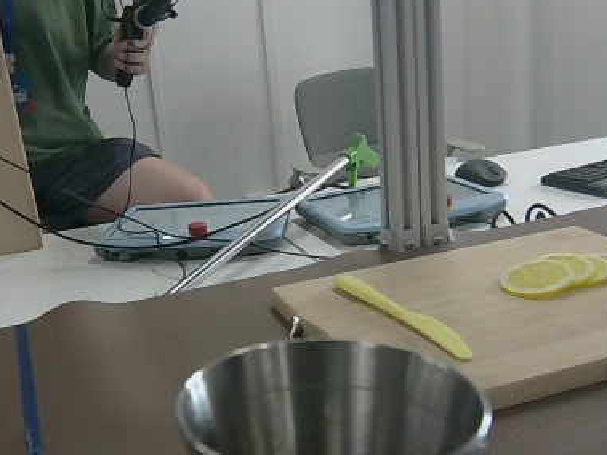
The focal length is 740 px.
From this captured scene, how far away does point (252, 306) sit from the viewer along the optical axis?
660 millimetres

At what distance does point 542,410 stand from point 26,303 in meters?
0.746

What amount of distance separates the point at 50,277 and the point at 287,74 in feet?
5.948

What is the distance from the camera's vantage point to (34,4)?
1457mm

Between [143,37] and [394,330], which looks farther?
[143,37]

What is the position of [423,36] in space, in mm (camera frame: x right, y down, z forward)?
(108, -173, 685)

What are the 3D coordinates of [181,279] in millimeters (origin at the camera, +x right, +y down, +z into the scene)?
(-173, 74, 1053)

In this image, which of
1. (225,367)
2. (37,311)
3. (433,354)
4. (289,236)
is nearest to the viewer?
(225,367)

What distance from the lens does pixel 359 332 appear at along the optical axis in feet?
1.827

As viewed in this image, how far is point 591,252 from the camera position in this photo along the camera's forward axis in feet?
2.246

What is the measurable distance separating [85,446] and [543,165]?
128.8cm

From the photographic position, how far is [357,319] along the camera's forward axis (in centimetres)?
57.9

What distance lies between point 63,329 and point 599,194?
99.3cm

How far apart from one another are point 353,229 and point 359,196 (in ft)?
0.578

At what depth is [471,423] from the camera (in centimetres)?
20.2

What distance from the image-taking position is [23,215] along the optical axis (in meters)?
1.212

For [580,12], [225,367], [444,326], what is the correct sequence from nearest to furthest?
[225,367], [444,326], [580,12]

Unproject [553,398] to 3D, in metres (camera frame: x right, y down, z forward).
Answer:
(0.160, 0.109, 0.482)

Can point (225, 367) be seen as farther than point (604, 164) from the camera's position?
No

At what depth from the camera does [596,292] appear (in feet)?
1.967

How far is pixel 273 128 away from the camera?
2787 mm

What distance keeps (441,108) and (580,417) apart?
34.4 centimetres

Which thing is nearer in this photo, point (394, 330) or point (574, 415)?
point (574, 415)
